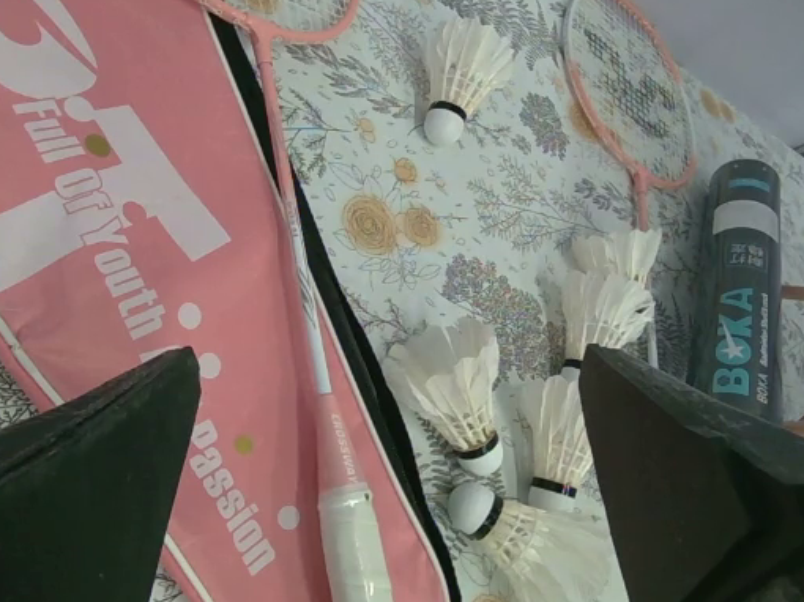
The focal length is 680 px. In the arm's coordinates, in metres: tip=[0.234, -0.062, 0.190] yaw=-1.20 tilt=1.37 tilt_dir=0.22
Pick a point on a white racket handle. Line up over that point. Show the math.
White racket handle: at (352, 536)
Where the gripper would land: (134, 471)
Gap right in the image ≈ 0.083 m
Gap up in the image ≈ -0.023 m
Image right, in the arm's axes = (cos(yaw), sin(yaw)) = (cos(-1.20), sin(-1.20)) = (0.362, -0.932)
Image up, in the arm's axes = (-sin(yaw), cos(yaw)) = (0.932, 0.362)
Move = gap right × image right + gap up × image up = 0.083 × (0.362, -0.932) + (-0.023) × (0.932, 0.362) = (0.009, -0.086) m
Target = tip + move = (0.234, -0.062) + (0.009, -0.086) = (0.243, -0.148) m
Distance to move = √(0.009² + (-0.086)²) = 0.086 m
Lined up already (within 0.02 m)? 0.086 ≥ 0.02, so no
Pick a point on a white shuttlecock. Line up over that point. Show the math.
White shuttlecock: at (439, 369)
Where the gripper would land: (134, 471)
Gap right in the image ≈ 0.128 m
Gap up in the image ≈ 0.058 m
Image right, in the arm's axes = (cos(yaw), sin(yaw)) = (cos(-1.20), sin(-1.20)) = (0.362, -0.932)
Image up, in the arm's axes = (-sin(yaw), cos(yaw)) = (0.932, 0.362)
Move = gap right × image right + gap up × image up = 0.128 × (0.362, -0.932) + 0.058 × (0.932, 0.362) = (0.100, -0.098) m
Target = tip + move = (0.234, -0.062) + (0.100, -0.098) = (0.334, -0.160) m
Distance to move = √(0.100² + (-0.098)²) = 0.140 m
Lined up already (within 0.02 m)? 0.140 ≥ 0.02, so no
